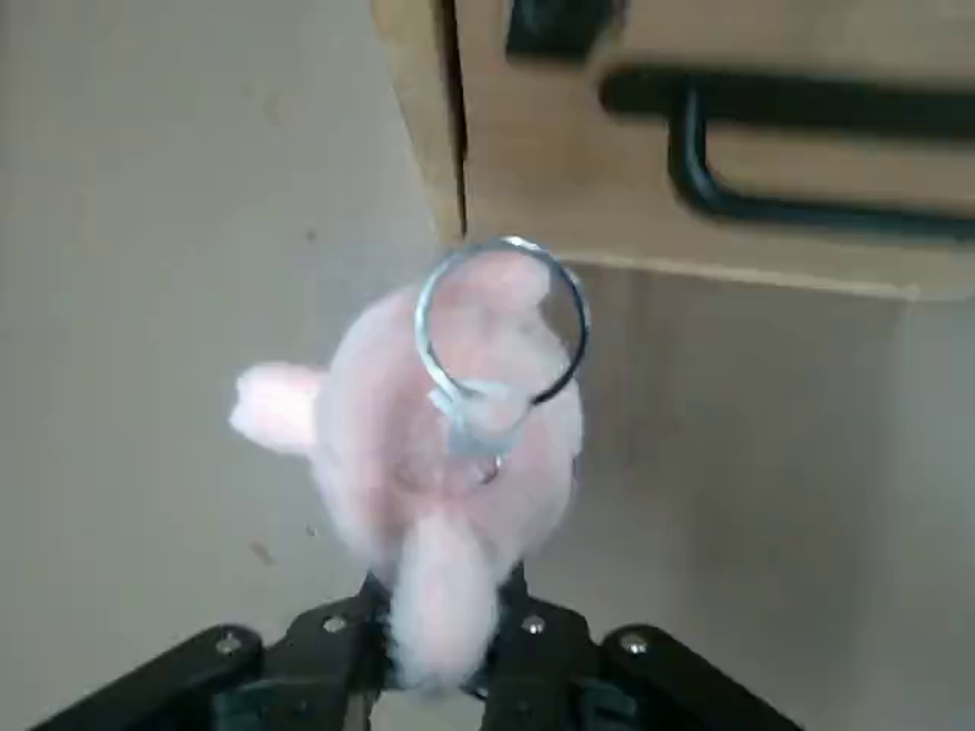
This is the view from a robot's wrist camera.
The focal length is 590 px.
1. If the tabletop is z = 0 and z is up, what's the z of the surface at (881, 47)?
approximately 27.7 cm
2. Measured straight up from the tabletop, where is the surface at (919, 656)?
approximately 0.0 cm
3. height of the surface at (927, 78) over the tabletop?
approximately 26.8 cm
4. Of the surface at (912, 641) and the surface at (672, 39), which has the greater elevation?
the surface at (672, 39)
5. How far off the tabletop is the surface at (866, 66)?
approximately 27.0 cm
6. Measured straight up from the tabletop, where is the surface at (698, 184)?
approximately 25.5 cm
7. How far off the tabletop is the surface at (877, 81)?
approximately 26.5 cm
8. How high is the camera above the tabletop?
approximately 40.5 cm
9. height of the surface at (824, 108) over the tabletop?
approximately 25.4 cm
